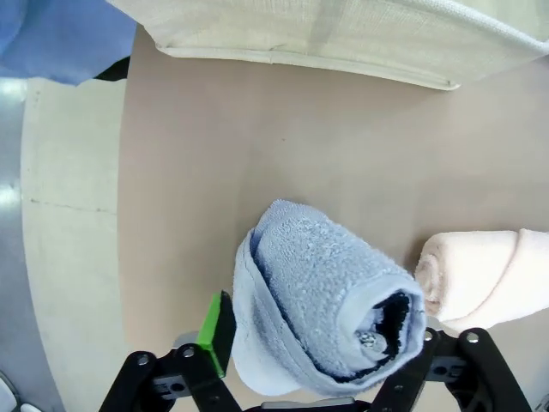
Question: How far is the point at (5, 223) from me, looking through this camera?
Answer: 48 inches

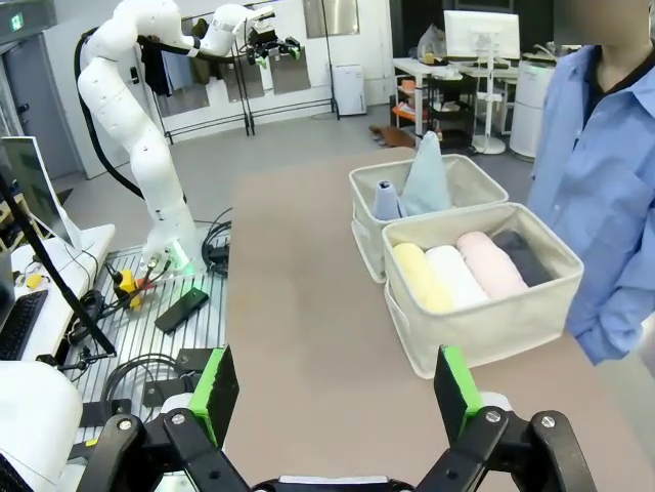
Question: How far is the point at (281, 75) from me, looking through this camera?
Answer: 165 inches

